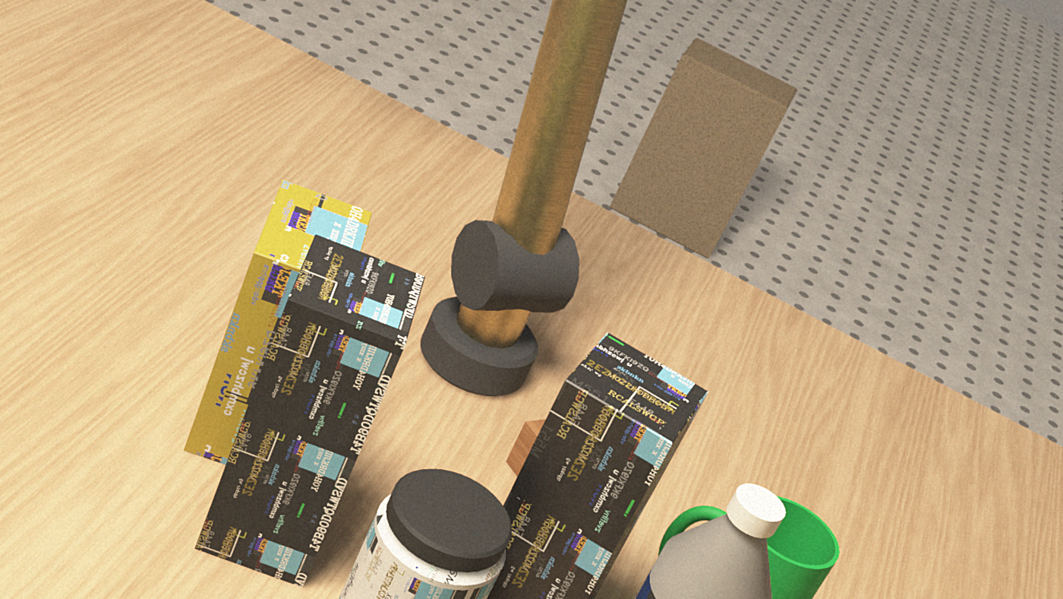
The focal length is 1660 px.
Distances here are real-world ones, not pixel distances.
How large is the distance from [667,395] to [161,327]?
398 millimetres

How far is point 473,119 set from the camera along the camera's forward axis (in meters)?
3.098

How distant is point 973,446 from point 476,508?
26.28 inches

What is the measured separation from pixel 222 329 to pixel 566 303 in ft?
0.827

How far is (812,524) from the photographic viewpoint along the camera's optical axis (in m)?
1.089

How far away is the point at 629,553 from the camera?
1.162 meters

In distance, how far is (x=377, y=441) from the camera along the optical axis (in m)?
1.156

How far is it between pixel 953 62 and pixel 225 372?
148.85 inches

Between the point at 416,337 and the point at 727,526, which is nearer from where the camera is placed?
the point at 727,526

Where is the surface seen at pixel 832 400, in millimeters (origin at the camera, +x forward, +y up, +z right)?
(1445, -88, 261)

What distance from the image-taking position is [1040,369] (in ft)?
10.337

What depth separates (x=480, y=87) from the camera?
322.3cm

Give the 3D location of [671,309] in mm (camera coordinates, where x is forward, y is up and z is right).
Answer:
(1469, -8, 124)

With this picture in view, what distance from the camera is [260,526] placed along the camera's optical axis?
3.243ft

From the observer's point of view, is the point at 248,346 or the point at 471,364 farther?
the point at 471,364

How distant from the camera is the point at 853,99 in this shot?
396.8 cm

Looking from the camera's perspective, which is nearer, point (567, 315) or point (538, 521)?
point (538, 521)
